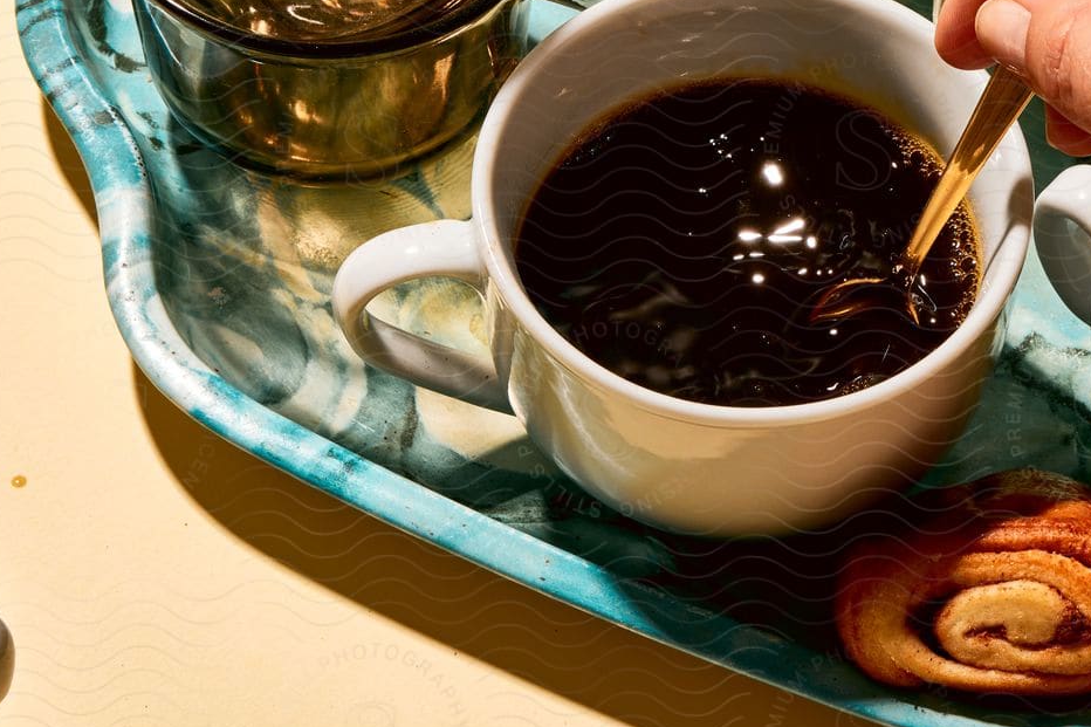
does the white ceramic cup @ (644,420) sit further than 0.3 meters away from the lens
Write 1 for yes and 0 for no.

1

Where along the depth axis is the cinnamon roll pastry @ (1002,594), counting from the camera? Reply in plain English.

The depth is 0.459 meters.

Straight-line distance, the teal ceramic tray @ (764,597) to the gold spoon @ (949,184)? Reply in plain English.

0.085 meters

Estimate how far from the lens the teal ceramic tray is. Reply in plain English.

It's 0.480 meters away.

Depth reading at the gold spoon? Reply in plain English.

I'd say 0.467 meters.

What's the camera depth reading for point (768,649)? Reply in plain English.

Somewhere near 0.463 meters.

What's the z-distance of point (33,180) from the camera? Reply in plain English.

Somewhere near 0.540 meters.

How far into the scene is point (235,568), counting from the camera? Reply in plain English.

It's roughly 0.500 meters from the lens.

